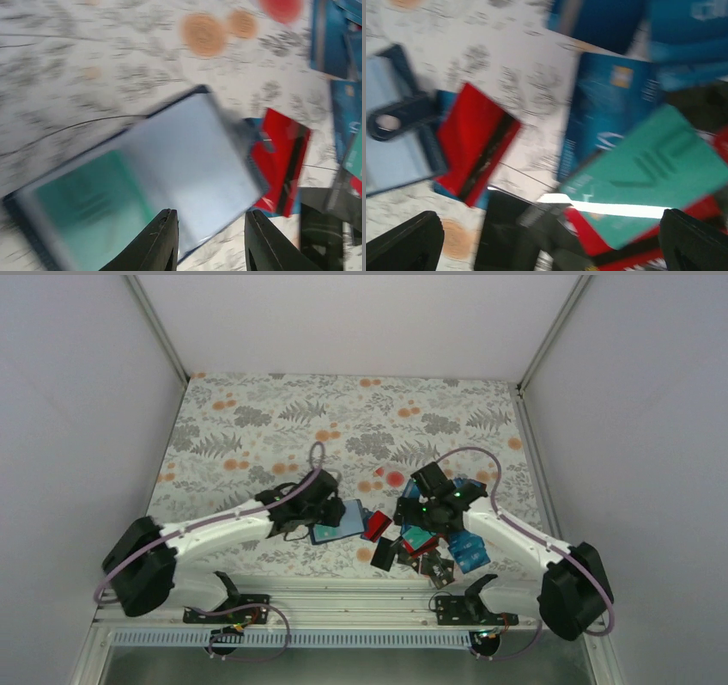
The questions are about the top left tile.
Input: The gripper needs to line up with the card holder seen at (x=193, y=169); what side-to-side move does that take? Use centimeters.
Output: 1.3 centimeters left
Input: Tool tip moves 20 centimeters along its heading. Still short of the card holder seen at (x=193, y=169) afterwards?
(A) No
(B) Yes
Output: (A)
